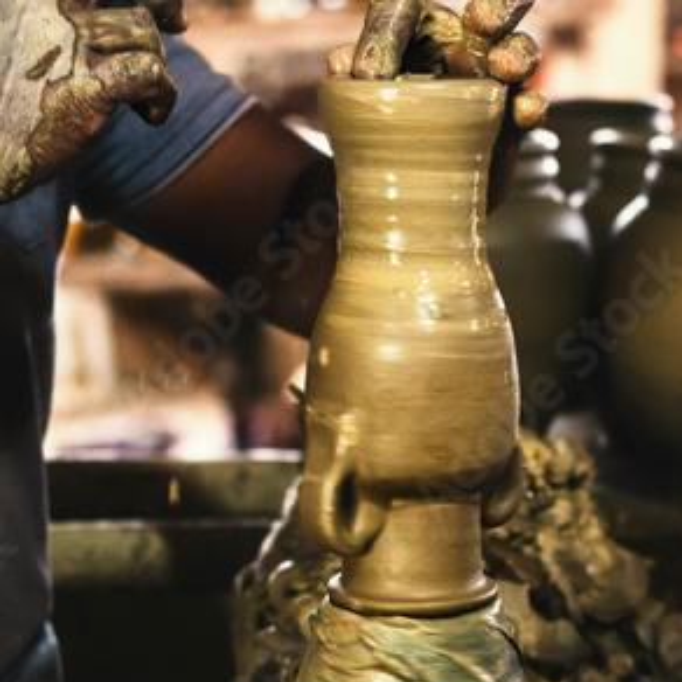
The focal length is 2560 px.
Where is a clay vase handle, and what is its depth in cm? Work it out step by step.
Location: (342, 510)
Endpoints: (321, 475), (363, 552)
Size in the image = √((363 - 321)² + (552 - 475)²) = 88 px
Actual size ≈ 5.0 cm
Distance from the camera = focal length · actual size / size in the image = 2560 · 5.0 / 88 = 145.5 cm
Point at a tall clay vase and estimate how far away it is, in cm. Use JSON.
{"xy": [407, 498], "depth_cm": 147.6}
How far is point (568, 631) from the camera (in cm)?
205.6
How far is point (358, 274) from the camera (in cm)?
147.1
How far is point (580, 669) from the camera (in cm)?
206.3
